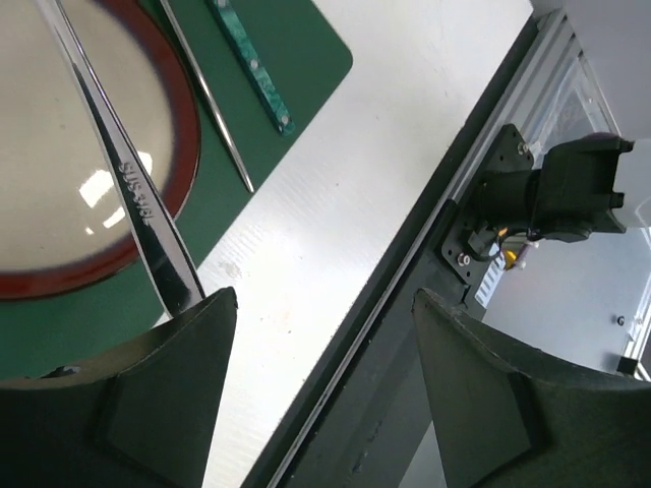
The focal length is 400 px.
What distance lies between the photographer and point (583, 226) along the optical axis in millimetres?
353

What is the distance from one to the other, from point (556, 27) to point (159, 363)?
25.87 inches

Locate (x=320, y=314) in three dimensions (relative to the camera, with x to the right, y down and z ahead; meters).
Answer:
(-0.006, 0.057, 0.355)

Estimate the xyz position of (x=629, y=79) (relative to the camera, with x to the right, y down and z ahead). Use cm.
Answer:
(43.5, -24.7, 57.1)

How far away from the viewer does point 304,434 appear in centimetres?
35.7

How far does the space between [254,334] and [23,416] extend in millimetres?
278

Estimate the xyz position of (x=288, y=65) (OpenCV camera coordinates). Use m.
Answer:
(-0.032, -0.150, 0.323)

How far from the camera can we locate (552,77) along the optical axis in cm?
53.4

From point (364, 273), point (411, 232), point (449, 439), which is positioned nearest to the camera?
point (449, 439)

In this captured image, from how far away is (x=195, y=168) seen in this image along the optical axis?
0.265 metres

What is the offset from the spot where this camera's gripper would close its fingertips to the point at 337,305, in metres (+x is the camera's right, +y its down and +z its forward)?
(0.010, 0.033, 0.215)

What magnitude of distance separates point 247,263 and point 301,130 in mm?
119

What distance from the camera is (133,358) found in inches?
3.27

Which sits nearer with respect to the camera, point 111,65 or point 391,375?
point 111,65

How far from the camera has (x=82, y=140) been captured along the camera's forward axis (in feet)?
0.785

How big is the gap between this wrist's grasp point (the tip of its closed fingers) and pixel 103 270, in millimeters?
163

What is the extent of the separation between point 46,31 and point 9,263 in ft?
0.442

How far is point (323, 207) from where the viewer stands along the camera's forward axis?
35.1 centimetres

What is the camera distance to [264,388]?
12.97 inches

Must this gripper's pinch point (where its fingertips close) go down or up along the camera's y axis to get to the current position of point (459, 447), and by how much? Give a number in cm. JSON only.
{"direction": "down", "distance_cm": 3.3}

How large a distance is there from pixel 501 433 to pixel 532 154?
51.7cm

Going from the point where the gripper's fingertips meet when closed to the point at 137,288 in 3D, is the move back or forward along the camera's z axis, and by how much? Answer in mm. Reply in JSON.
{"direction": "forward", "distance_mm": 120}

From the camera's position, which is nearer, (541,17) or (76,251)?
(76,251)

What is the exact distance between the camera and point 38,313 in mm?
239

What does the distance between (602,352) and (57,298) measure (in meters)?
0.763

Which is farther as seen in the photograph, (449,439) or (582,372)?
(449,439)

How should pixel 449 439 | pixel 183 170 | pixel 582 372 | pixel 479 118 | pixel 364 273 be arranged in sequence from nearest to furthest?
1. pixel 582 372
2. pixel 449 439
3. pixel 183 170
4. pixel 364 273
5. pixel 479 118
